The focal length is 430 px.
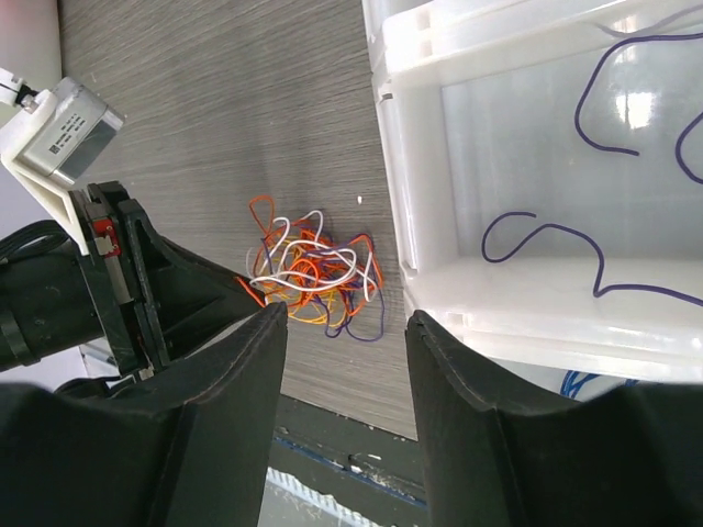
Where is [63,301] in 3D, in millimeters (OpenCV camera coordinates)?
(-146, 19, 214)

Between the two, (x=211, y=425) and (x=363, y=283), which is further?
(x=363, y=283)

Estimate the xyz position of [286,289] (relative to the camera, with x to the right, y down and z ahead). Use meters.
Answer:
(-0.050, 0.020, 0.321)

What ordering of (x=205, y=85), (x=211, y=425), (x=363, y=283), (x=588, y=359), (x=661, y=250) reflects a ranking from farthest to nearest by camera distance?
(x=205, y=85) → (x=363, y=283) → (x=661, y=250) → (x=588, y=359) → (x=211, y=425)

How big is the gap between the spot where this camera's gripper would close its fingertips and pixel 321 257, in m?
0.161

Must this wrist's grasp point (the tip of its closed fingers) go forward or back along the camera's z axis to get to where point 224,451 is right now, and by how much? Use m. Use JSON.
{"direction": "back", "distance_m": 0.071}

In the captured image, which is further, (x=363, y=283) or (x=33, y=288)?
(x=363, y=283)

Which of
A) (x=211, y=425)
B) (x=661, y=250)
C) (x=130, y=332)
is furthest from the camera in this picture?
(x=130, y=332)

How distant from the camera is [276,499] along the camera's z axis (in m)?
0.489

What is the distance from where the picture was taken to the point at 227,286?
27.0 cm

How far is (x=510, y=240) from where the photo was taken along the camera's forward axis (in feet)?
0.785

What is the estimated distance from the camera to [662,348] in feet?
0.468

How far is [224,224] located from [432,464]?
341mm

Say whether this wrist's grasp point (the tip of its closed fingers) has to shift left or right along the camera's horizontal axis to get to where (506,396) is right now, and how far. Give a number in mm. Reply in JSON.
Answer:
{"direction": "right", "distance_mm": 29}

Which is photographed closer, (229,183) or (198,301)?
(198,301)

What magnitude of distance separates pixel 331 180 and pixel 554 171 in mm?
150

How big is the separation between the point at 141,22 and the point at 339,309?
0.316 metres

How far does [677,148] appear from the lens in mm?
184

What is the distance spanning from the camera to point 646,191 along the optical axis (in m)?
0.195

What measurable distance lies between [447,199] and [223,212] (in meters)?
0.228

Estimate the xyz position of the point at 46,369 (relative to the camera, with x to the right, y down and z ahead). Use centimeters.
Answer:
(-52.4, 18.2, 72.7)

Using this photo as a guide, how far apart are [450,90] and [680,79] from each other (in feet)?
0.335

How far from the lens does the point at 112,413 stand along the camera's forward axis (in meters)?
0.044

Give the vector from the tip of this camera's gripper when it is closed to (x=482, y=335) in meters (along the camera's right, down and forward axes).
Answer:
(0.058, 0.013, 0.033)

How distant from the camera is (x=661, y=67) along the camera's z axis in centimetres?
17.9

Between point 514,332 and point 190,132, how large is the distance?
33.8 centimetres

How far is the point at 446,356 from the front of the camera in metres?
0.097
